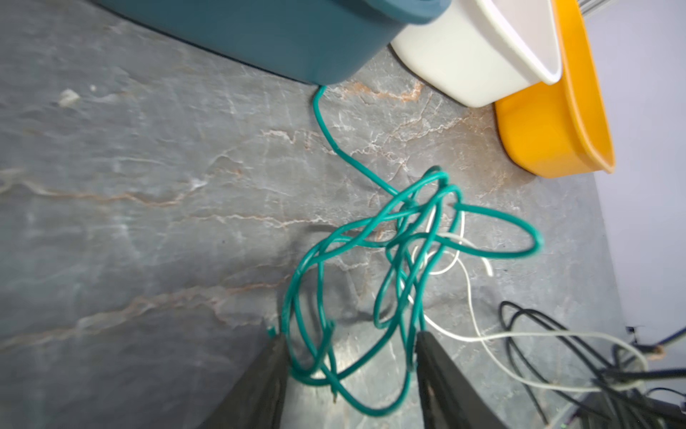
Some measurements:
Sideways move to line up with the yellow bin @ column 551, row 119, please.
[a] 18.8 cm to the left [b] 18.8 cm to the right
b
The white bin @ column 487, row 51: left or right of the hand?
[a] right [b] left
a
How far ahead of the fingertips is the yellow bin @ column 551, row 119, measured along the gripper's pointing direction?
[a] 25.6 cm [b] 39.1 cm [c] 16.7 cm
c
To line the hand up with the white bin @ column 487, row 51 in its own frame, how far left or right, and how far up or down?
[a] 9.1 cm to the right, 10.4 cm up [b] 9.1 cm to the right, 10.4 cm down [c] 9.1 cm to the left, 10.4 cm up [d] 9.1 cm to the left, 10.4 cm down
a
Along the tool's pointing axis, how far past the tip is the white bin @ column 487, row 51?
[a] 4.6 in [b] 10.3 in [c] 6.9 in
a
